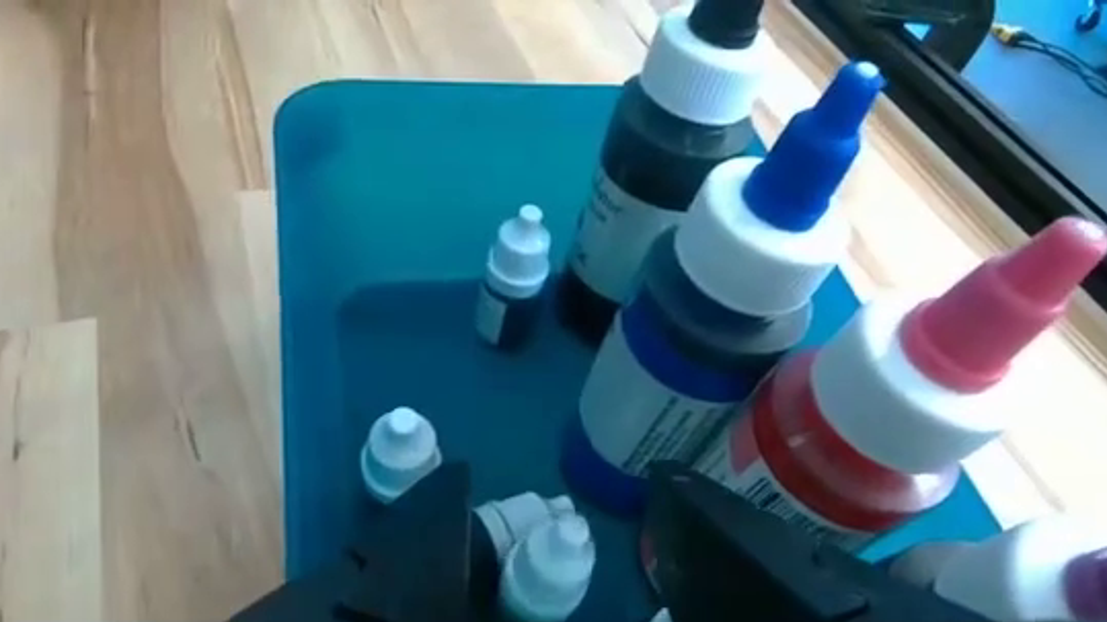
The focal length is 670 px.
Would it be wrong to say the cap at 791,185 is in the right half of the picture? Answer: no
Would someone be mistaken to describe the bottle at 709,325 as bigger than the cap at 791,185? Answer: no
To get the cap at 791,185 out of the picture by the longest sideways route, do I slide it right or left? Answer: left
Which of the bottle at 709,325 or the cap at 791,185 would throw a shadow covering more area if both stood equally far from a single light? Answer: the bottle
